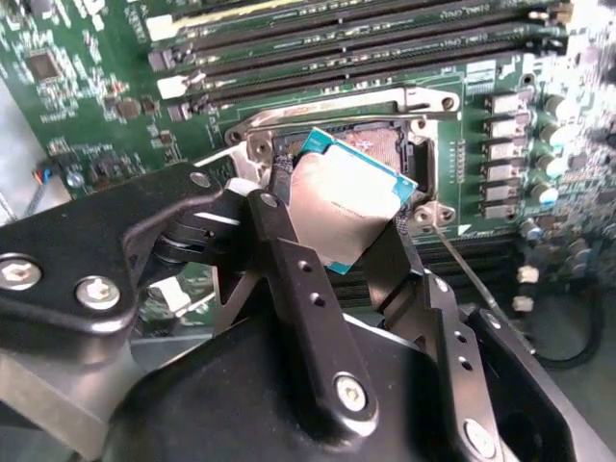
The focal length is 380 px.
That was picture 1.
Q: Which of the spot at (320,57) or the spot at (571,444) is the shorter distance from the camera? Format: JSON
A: {"estimate": "spot at (571,444)"}
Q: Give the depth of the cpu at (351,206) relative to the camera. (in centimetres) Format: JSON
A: {"estimate_cm": 14.6}
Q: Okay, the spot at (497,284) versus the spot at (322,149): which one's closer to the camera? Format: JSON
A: {"estimate": "spot at (322,149)"}
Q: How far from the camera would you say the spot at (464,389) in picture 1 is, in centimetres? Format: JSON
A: {"estimate_cm": 7.6}
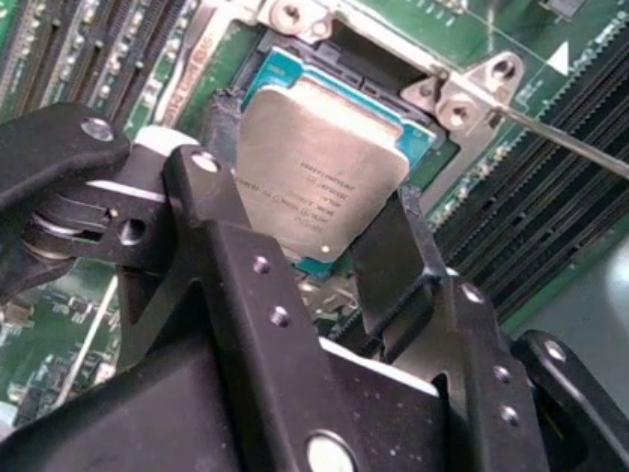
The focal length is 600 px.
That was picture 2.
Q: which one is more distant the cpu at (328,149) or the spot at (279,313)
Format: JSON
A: {"estimate": "cpu at (328,149)"}
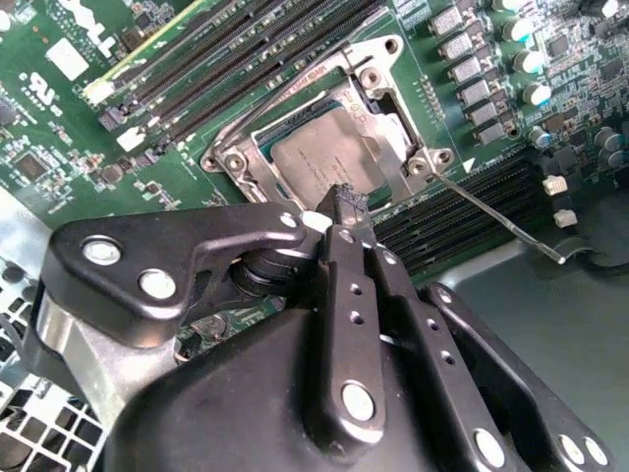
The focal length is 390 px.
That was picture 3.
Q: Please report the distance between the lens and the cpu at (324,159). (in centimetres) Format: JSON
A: {"estimate_cm": 17.2}
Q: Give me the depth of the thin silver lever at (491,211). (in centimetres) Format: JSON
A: {"estimate_cm": 14.7}
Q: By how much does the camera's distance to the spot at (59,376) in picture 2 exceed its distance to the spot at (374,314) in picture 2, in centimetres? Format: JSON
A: {"estimate_cm": 6.9}
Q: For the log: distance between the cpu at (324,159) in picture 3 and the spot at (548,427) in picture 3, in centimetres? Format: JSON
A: {"estimate_cm": 12.5}
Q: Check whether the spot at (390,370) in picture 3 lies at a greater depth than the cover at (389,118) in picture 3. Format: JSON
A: {"estimate": false}
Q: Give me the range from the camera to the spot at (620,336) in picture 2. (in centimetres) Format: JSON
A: {"estimate_cm": 16.6}
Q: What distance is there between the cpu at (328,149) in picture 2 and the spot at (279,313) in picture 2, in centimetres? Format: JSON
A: {"estimate_cm": 7.1}
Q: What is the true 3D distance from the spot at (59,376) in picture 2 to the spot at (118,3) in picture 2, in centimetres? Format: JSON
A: {"estimate_cm": 13.6}
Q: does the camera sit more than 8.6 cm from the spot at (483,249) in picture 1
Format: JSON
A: {"estimate": true}
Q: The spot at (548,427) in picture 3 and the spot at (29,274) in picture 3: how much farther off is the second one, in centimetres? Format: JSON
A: {"estimate_cm": 15.5}
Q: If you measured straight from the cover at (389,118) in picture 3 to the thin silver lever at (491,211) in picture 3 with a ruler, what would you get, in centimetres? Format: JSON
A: {"estimate_cm": 5.4}
